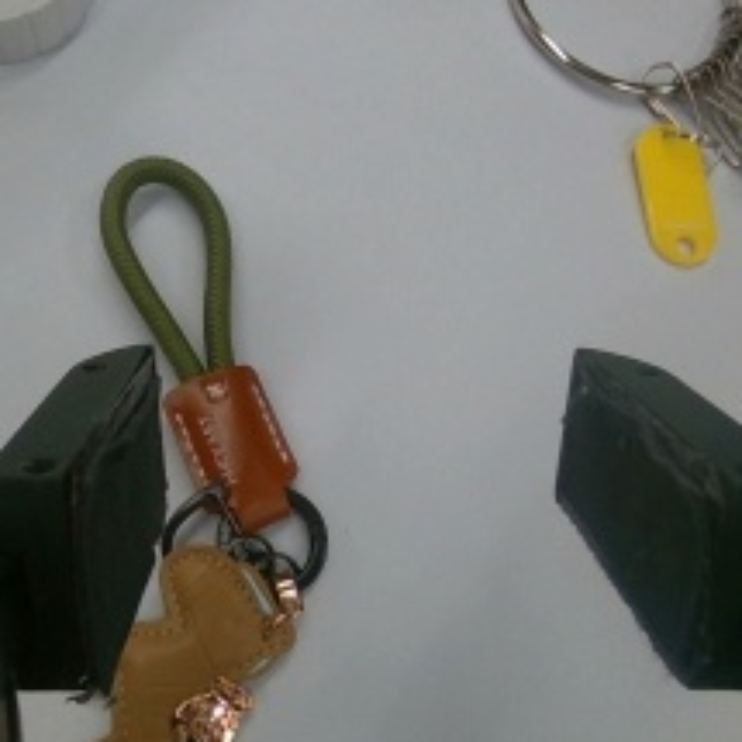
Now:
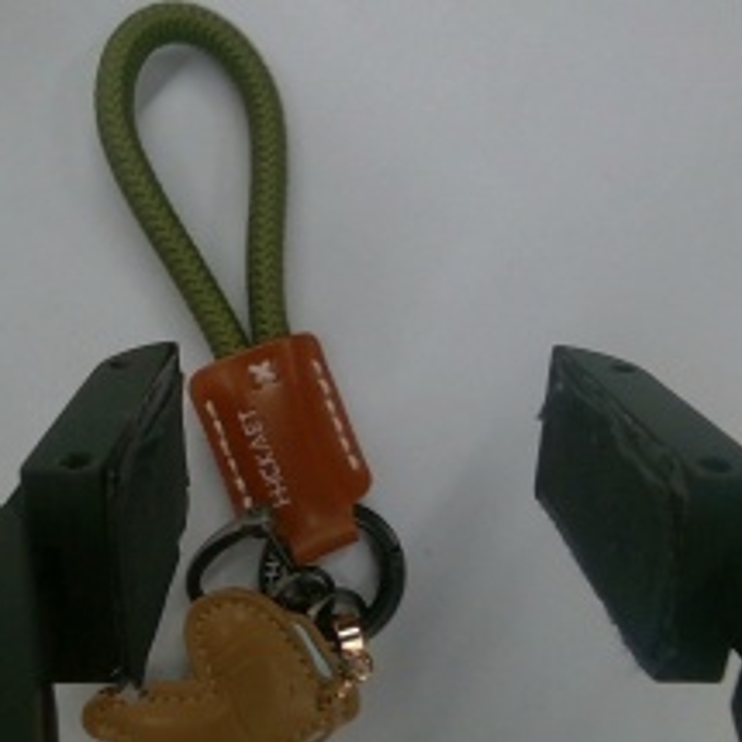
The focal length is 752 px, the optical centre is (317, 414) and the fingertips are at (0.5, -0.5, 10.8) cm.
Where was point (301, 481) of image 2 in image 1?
[245, 468]
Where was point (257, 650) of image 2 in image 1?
[214, 592]
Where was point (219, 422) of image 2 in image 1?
[185, 428]
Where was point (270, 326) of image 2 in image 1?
[221, 360]
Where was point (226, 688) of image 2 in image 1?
[191, 623]
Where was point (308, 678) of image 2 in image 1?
[254, 612]
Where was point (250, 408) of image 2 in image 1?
[206, 416]
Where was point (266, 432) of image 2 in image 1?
[219, 432]
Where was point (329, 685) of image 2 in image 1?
[269, 617]
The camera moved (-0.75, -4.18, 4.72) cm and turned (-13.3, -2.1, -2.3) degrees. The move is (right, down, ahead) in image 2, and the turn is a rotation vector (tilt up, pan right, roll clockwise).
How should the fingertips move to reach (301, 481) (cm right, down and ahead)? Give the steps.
Match in image 1: (245, 468)
Lens distortion: small
Without the rotation = (245, 468) rotated by (13.3, 2.1, 2.3) degrees = (274, 290)
Shift in y = 290 - 481 = -191 px
Pixels from centre = 290 - 414 = -124 px
Depth = (focal length · move down - pixels from centre · move ahead) / shift = (752 · (-4.18) - (-124) · 4.72) / (-191) = (-3143.36 - (-585.28)) / (-191) = -2558.08 / (-191) = 13.4 cm
Right of the camera = (x - centre x) · depth / focal length = (301 - 317) · 13.4 / 752 = -0.3 cm
Down from the camera = (y - centre y) · depth / focal length = (481 - 414) · 13.4 / 752 = 1.2 cm
From the fingertips = (right, down, depth) - fingertips = (-0.3, 1.2, 13.4) - (0.5, -0.5, 10.8) = (-0.8, 1.7, 2.6) cm
Between the fingers? no
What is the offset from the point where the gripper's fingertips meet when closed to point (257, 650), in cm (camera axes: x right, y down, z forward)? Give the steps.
Match in image 1: (214, 592)
Lens distortion: small
Without the rotation = (214, 592) rotated by (13.3, 2.1, 2.3) degrees = (241, 410)
Shift in y = 410 - 650 = -240 px
Pixels from centre = 410 - 414 = -4 px
Depth = (focal length · move down - pixels from centre · move ahead) / shift = (752 · (-4.18) - (-4) · 4.72) / (-240) = (-3143.36 - (-18.88)) / (-240) = -3124.48 / (-240) = 13.0 cm
Right of the camera = (x - centre x) · depth / focal length = (257 - 317) · 13.0 / 752 = -1.0 cm
Down from the camera = (y - centre y) · depth / focal length = (650 - 414) · 13.0 / 752 = 4.1 cm
From the fingertips = (right, down, depth) - fingertips = (-1.0, 4.1, 13.0) - (0.5, -0.5, 10.8) = (-1.5, 4.6, 2.2) cm
Between the fingers? no
